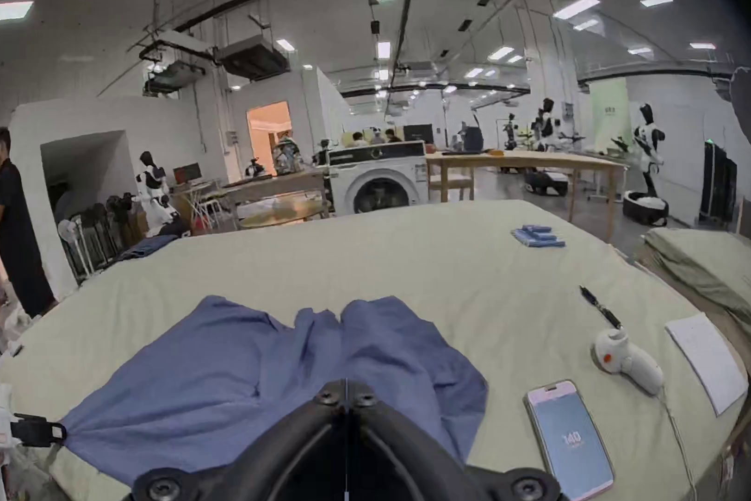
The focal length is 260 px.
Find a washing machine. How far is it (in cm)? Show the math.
Position in the image: (380, 176)
Opposite edges: (330, 183), (427, 171)
Size in the image = √((427 − 330)² + (183 − 171)²) = 98 px
Actual size ≈ 59.6 cm
Distance = focal length × actual size ÷ size in the image = 260 × 59.6 ÷ 98 = 158.1 cm
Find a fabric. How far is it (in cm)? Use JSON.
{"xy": [504, 302], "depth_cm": 41.2}
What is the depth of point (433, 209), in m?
0.994
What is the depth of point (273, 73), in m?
5.190
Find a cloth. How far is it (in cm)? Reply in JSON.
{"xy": [201, 391], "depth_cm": 33.0}
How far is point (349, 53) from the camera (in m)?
7.044
